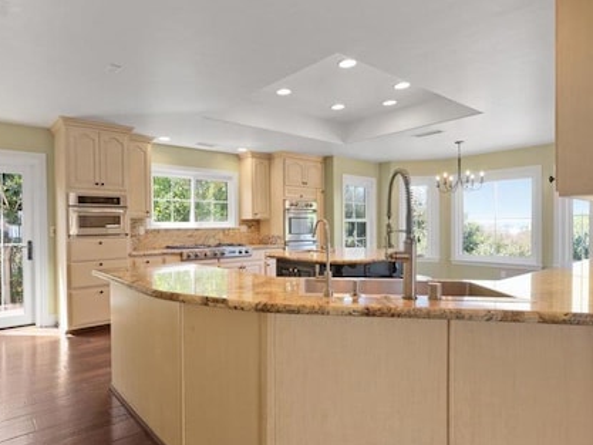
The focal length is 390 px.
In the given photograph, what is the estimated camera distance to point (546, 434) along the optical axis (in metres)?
1.56

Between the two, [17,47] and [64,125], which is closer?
[17,47]

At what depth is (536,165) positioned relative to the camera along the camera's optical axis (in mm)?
6869

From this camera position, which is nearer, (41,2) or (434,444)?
(434,444)

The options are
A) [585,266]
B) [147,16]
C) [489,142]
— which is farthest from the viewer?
[489,142]

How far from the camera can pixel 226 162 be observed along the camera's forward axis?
6.43 meters

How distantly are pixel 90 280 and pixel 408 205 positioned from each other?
3922 mm

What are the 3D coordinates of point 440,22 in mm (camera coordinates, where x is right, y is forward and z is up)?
(844, 2577, 1221)

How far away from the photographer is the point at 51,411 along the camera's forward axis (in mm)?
2359

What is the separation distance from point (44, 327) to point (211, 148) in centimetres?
345

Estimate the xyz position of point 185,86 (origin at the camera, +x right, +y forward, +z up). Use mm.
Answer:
(-997, 3370, 1201)

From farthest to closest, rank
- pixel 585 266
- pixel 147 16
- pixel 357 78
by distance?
1. pixel 357 78
2. pixel 585 266
3. pixel 147 16

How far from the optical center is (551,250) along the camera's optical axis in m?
6.73

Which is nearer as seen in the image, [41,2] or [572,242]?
[41,2]

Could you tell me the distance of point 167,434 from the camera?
1.97 metres

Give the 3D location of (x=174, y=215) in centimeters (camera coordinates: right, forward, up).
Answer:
(-190, 580, 11)

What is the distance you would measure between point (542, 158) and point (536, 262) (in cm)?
164

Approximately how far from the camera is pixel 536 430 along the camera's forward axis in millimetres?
1558

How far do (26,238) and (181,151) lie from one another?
249 cm

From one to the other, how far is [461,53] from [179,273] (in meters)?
2.54

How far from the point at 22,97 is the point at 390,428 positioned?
3989 millimetres

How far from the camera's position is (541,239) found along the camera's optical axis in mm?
6824

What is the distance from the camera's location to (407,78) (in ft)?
11.4
